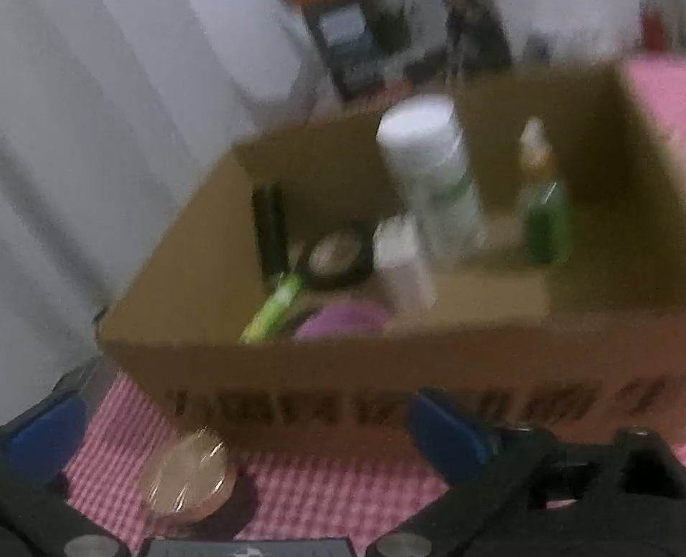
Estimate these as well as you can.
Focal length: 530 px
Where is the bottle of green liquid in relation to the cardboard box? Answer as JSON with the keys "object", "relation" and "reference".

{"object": "bottle of green liquid", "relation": "in", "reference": "cardboard box"}

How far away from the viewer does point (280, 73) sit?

161.0 centimetres

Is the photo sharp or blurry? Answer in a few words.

Blurry

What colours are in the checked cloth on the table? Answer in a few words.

Pink and white

